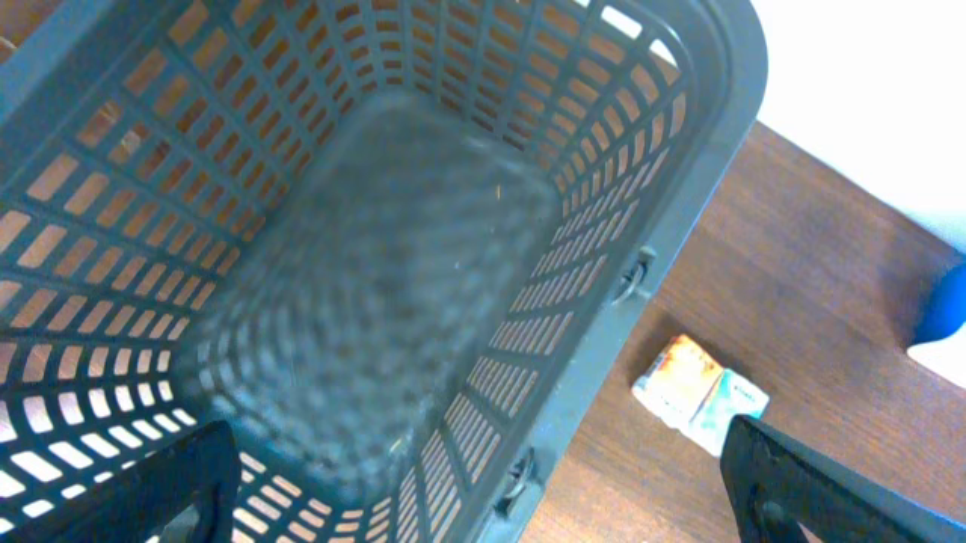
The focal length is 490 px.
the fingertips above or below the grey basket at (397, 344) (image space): Below.
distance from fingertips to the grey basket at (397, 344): 375mm.
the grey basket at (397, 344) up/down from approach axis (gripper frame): Down 190mm.
